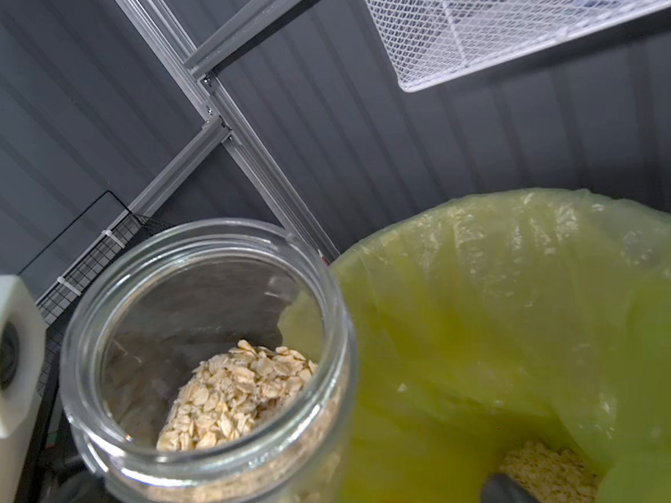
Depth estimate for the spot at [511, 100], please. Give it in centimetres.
43.2 centimetres
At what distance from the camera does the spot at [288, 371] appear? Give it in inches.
5.8 inches
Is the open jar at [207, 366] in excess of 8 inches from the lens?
Nope
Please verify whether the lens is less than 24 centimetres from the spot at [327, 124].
Nope
